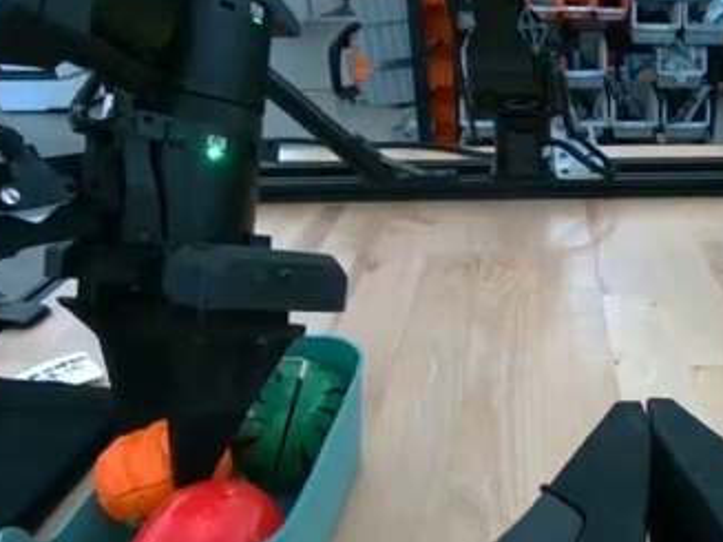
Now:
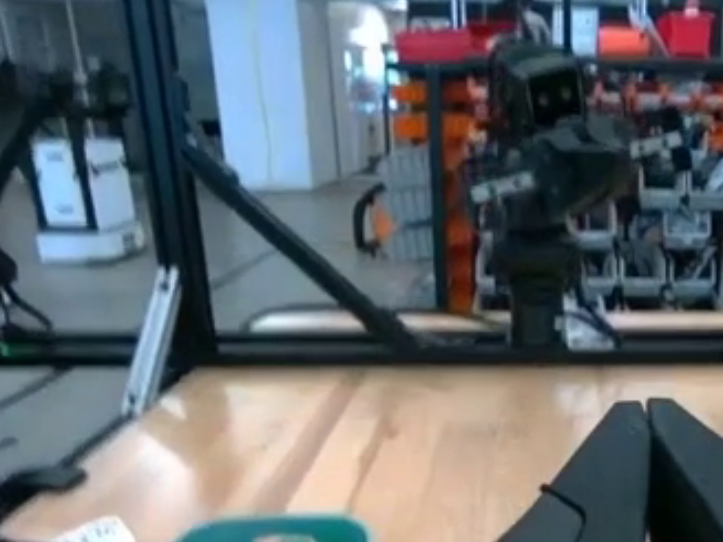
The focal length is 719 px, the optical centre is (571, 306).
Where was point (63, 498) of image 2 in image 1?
[26, 335]
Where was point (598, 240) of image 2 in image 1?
[587, 77]
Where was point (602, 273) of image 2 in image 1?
[592, 115]
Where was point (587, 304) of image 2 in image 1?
[577, 134]
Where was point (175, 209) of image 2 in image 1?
hidden
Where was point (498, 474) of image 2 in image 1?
[483, 304]
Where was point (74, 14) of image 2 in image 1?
out of view
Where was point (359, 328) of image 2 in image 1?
[337, 161]
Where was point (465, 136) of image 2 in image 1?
out of view
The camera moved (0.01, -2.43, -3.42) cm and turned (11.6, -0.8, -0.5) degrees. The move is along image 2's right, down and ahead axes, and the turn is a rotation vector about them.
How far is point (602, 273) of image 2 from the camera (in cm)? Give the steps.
In image 1: (592, 115)
Lens distortion: small
Without the rotation = (592, 115) rotated by (-11.6, 0.8, 0.5) degrees = (602, 265)
Shift in y = 265 - 273 = -8 px, too small to triangulate
Depth ≈ 249.2 cm
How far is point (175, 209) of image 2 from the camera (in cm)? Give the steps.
In image 1: hidden, so can't triangulate
Depth ≈ 69.6 cm
